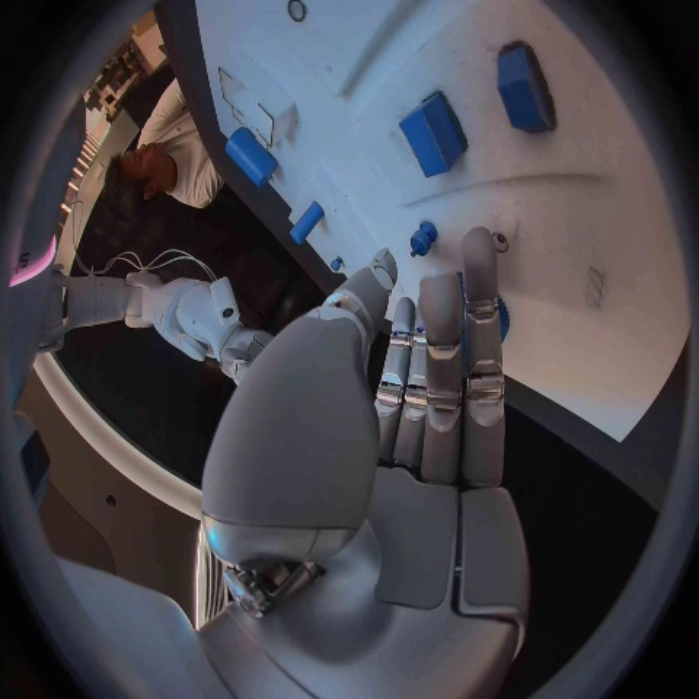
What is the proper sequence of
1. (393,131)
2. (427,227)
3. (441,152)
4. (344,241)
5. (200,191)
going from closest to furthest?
(441,152), (393,131), (427,227), (344,241), (200,191)

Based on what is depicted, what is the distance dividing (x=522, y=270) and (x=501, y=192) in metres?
0.04

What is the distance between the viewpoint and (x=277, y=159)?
7.12 inches

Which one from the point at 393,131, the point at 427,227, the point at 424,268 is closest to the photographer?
the point at 393,131

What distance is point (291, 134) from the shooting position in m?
0.13

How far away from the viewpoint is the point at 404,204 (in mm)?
114

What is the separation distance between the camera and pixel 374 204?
144mm

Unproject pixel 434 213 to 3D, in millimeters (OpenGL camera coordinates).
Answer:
(52, 69, -108)

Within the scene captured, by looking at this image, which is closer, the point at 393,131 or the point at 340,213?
the point at 393,131

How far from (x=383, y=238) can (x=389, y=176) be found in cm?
6.9

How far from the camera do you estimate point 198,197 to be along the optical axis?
1.986 feet

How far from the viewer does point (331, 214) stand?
18.4 cm

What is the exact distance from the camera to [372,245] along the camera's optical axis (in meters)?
0.19

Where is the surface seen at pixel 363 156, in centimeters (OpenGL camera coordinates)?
(0.7, 10.6, -11.1)

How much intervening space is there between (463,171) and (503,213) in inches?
1.04

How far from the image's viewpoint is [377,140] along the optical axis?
86mm

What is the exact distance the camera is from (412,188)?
98 millimetres

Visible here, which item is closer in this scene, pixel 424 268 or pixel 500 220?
pixel 500 220

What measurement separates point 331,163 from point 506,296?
15.7cm

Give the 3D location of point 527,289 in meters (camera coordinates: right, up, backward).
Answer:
(0.104, 0.029, -0.089)

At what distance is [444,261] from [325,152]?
11.8cm

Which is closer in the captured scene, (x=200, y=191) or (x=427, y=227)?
(x=427, y=227)
